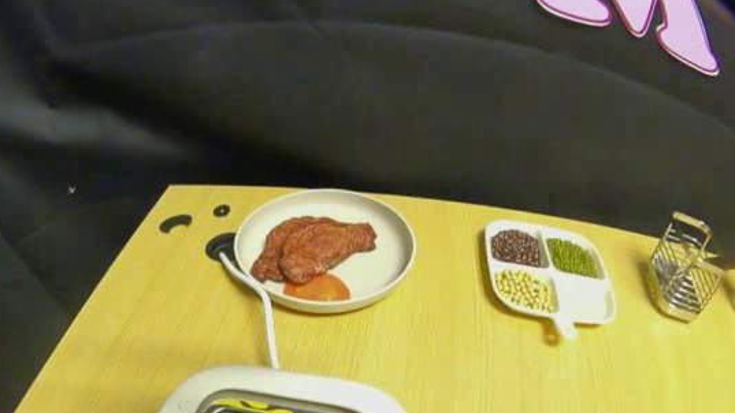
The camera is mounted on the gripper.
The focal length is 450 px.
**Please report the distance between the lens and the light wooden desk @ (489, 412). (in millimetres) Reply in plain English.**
Approximately 351 mm.

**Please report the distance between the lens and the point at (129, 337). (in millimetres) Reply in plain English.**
Approximately 388 mm.

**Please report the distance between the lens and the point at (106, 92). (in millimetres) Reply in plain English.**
Approximately 586 mm.

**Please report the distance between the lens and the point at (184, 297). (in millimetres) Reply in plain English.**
Approximately 446 mm.

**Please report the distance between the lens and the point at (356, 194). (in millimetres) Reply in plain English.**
Approximately 588 mm.

